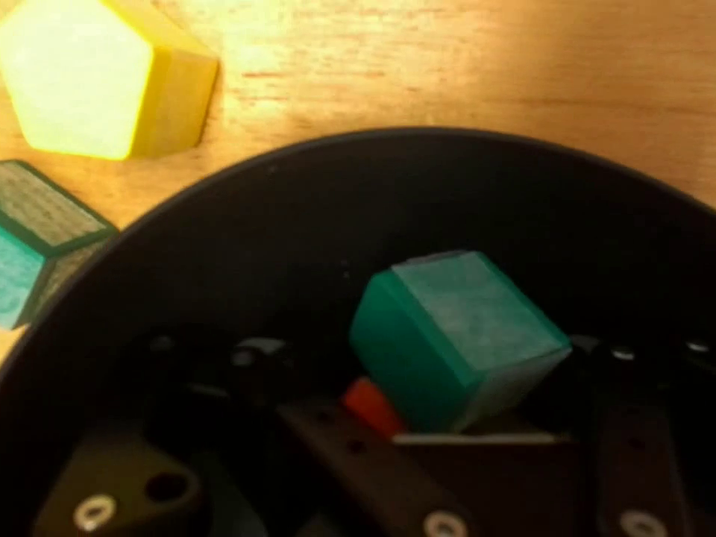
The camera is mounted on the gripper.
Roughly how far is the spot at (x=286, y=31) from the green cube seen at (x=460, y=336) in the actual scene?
9.4 cm

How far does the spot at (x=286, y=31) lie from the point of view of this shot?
14.8 cm

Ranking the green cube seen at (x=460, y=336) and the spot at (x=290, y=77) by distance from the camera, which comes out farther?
the spot at (x=290, y=77)

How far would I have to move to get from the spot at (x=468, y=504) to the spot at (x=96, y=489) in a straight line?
5.4 cm

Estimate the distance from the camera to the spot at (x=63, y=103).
11.9 cm

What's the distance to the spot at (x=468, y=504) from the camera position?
7.3 cm

